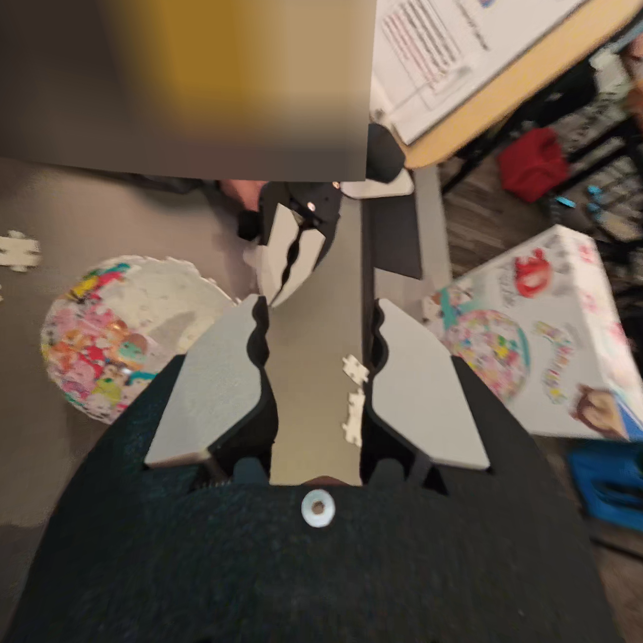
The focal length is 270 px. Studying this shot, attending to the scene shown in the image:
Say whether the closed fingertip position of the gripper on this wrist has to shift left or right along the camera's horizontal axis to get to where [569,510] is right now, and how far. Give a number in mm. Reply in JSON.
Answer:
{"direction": "right", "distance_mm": 49}

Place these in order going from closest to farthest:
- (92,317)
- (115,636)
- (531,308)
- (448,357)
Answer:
(115,636) < (448,357) < (92,317) < (531,308)

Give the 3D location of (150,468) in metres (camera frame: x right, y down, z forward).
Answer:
(-0.037, 0.032, 0.059)

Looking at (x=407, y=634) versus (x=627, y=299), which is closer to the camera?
(x=407, y=634)

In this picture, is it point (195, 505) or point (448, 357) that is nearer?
point (195, 505)

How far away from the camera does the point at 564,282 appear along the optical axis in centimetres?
25.0

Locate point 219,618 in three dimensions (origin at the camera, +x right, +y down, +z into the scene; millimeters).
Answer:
(-14, 41, 38)

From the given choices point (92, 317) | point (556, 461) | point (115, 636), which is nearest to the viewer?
point (115, 636)

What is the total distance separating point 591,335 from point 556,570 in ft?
0.856

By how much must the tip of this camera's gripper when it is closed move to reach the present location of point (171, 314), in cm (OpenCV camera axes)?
(-8.9, 0.6, 1.8)

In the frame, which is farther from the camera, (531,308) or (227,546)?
(531,308)

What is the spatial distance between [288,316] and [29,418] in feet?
0.793

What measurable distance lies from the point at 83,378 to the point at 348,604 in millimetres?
174

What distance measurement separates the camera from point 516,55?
0.832 feet

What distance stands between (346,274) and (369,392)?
32.3 cm

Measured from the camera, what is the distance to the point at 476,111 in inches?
10.90

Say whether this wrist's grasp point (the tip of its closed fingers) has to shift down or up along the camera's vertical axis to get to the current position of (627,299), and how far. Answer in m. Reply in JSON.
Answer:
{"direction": "up", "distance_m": 0.142}

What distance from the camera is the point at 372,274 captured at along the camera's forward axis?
406 mm

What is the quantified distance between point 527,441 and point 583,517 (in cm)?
200.6

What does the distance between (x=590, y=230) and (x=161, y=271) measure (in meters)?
3.368

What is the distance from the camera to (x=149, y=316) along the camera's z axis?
0.504 feet

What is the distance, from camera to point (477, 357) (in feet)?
1.057

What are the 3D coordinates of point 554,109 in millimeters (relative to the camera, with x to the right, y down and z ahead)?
(1745, -1587, 2018)

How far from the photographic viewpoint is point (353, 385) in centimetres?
33.9

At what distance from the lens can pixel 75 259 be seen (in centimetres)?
26.4

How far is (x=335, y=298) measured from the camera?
14.49 inches

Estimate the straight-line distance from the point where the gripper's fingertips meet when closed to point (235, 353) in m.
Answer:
0.063
